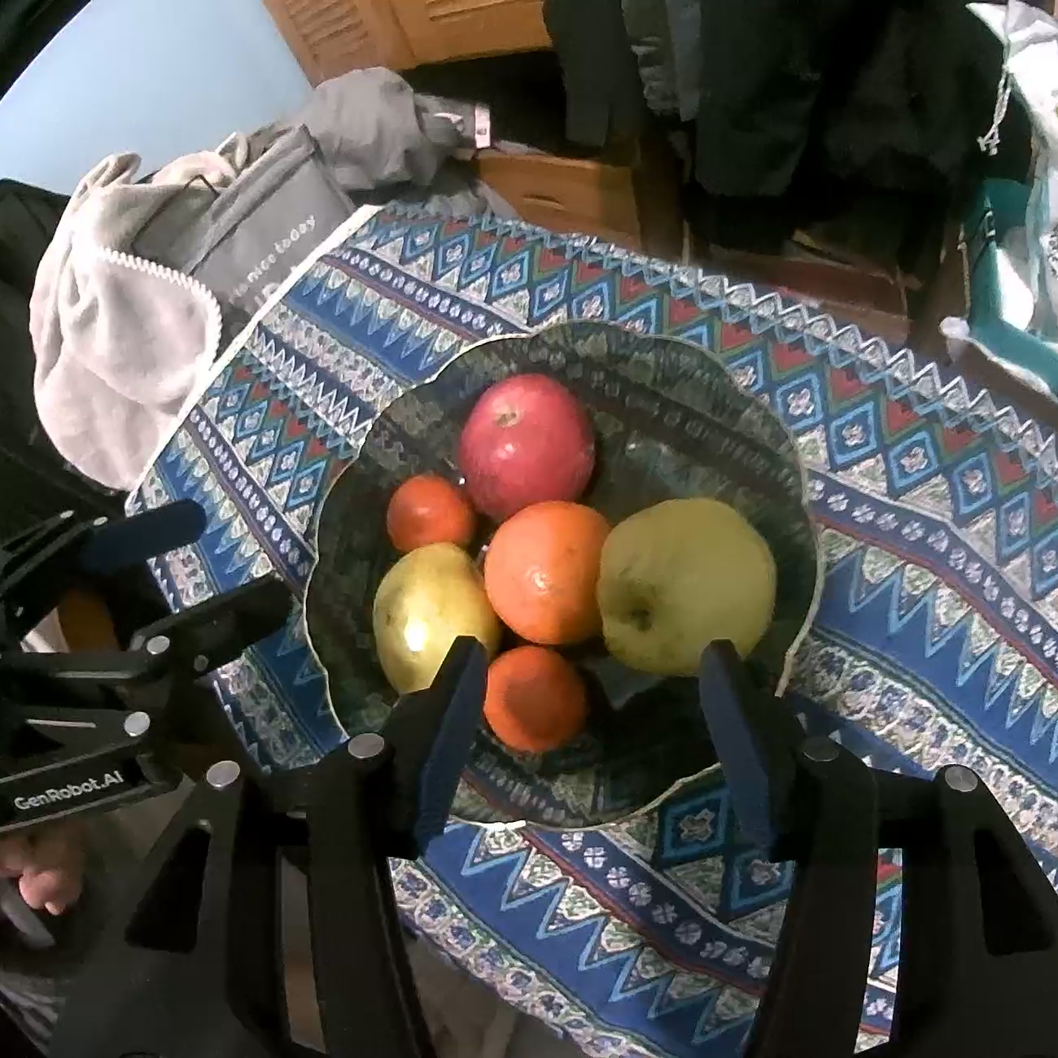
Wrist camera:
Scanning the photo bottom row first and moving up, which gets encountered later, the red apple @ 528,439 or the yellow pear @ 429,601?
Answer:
the red apple
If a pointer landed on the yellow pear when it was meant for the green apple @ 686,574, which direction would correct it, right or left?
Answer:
right
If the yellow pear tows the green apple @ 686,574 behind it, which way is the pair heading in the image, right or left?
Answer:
left
